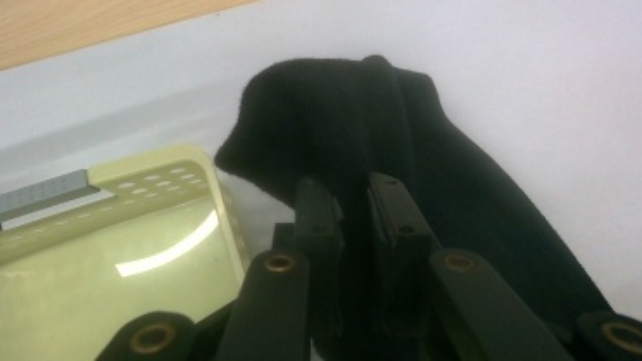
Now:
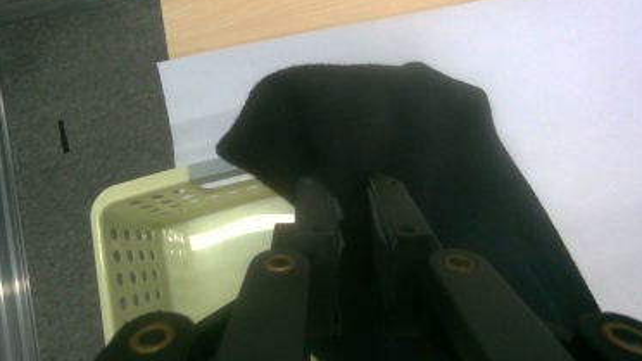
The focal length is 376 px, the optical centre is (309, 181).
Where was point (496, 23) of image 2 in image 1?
[359, 4]
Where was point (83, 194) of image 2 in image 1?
hidden
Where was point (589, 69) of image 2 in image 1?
[465, 51]
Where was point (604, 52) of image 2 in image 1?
[481, 30]
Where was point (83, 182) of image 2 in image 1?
hidden
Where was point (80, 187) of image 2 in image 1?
hidden
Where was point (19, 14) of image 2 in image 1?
out of view
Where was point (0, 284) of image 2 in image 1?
out of view
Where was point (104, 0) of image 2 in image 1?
hidden
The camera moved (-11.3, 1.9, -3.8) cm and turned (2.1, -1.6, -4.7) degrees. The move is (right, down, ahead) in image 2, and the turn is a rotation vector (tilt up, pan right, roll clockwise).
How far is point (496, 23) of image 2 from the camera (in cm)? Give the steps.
In image 1: (359, 4)
Lens distortion: small
With the camera's turn undone = (359, 4) rotated by (-2.1, 1.6, 4.7) degrees = (382, 25)
Parallax in x = 382 - 496 = -114 px
Pixels from centre = 382 - 309 = 73 px
Depth = (focal length * move right - pixels from centre * move ahead) / parallax = (376 * (-11.3) - 73 * (-3.8)) / (-114) = (-4248.8 - (-277.4)) / (-114) = -3971.4 / (-114) = 34.8 cm
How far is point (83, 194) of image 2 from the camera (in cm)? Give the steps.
In image 1: hidden, so can't triangulate
Depth by eye: about 101.6 cm
